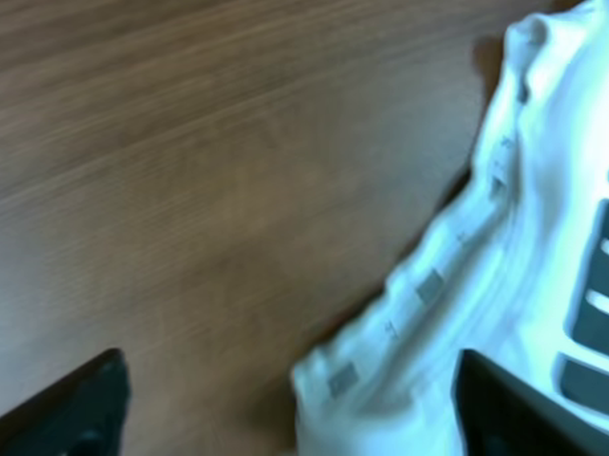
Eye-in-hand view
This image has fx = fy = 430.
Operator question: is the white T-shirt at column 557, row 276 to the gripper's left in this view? Nope.
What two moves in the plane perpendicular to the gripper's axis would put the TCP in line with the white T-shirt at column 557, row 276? 13.3 centimetres to the right / 4.9 centimetres down.
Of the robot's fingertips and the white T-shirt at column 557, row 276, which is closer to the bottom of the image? The robot's fingertips.
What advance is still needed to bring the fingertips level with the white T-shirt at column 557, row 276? 11.1 centimetres.
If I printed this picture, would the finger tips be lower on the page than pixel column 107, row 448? Nope.
